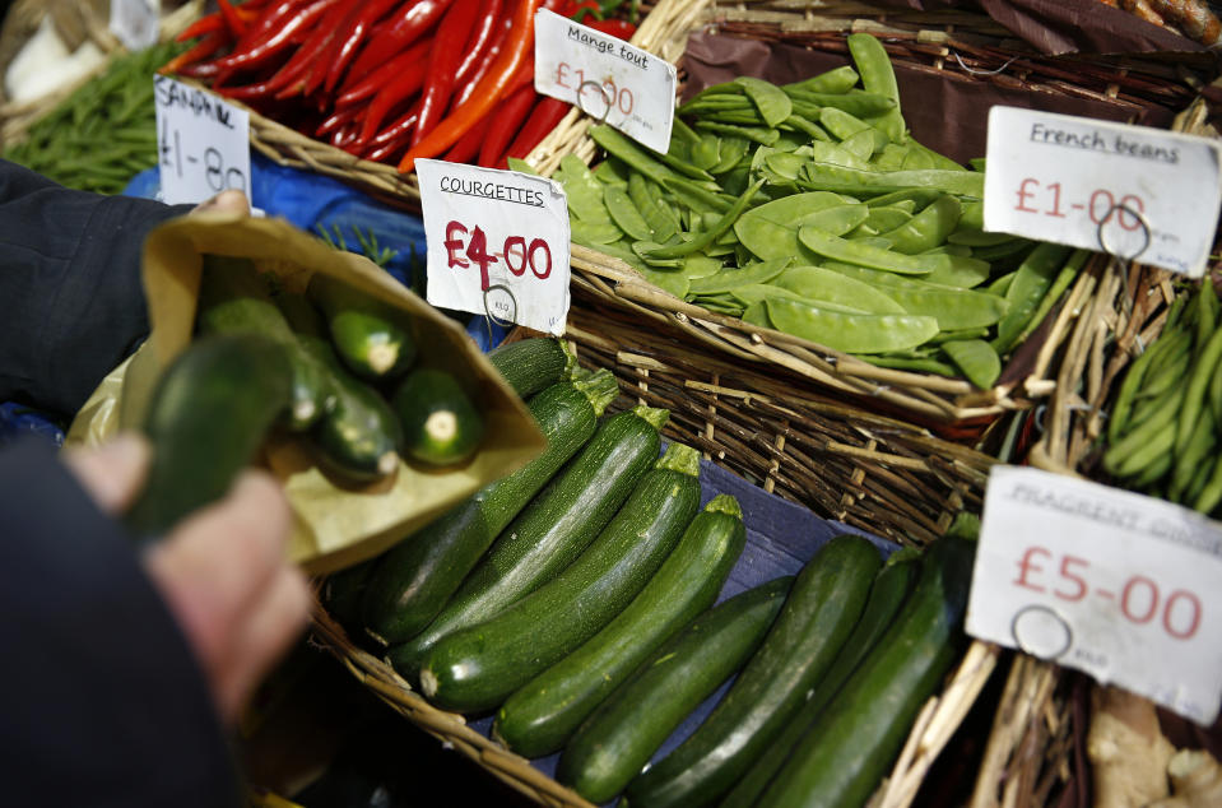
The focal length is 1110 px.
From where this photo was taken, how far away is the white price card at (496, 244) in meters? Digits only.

0.675

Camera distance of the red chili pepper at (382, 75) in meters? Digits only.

0.858

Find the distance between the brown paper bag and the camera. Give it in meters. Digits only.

0.515

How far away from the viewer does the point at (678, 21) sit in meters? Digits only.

0.835

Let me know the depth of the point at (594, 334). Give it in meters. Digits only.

0.710

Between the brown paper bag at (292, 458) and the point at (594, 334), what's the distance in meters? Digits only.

0.249

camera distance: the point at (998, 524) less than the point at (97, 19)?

Yes

